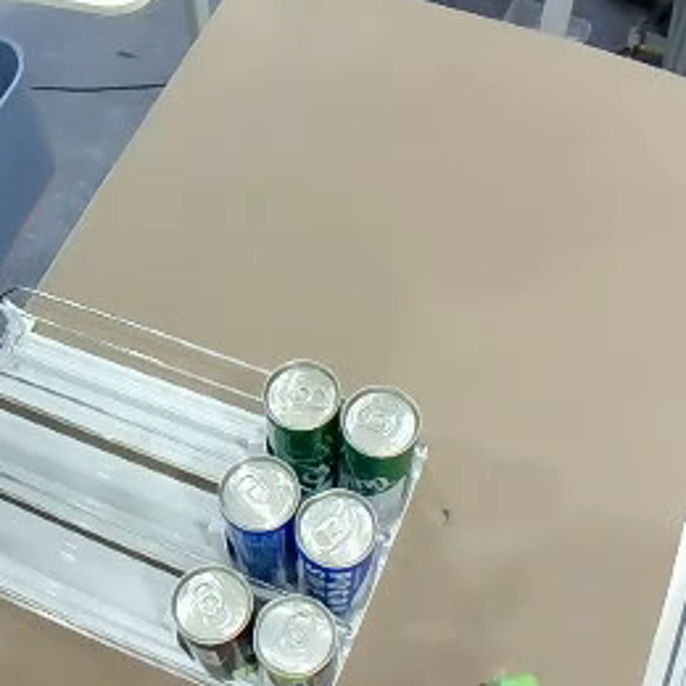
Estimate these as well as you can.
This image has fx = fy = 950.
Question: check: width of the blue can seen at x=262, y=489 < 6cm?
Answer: Yes.

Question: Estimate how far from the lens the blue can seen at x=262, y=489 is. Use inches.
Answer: I'd say 23.2in.

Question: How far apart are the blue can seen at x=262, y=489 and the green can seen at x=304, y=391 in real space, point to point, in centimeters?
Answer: That's roughly 7.4cm.

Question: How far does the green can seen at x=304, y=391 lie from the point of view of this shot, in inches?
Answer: That's 24.4in.

